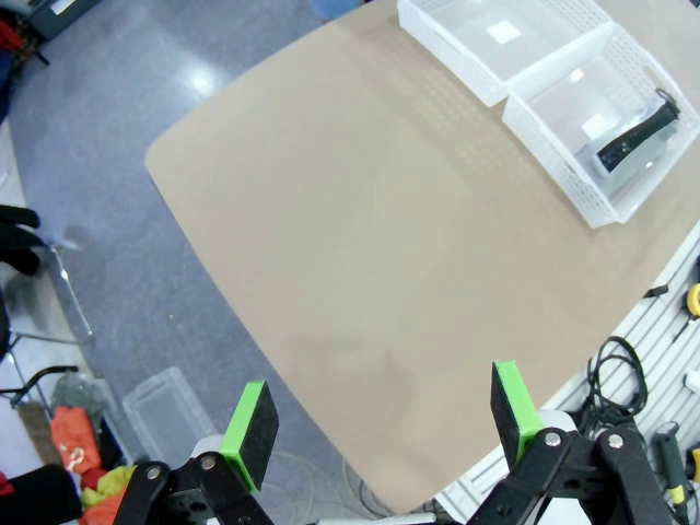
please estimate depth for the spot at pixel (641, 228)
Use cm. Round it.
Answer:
46 cm
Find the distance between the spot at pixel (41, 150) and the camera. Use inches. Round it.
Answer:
62 in
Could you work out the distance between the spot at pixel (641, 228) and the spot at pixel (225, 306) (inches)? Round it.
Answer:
51 in
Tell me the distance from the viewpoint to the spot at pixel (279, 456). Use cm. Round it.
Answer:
131 cm
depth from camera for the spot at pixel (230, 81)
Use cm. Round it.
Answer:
156 cm
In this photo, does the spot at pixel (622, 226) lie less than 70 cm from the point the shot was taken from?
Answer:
yes
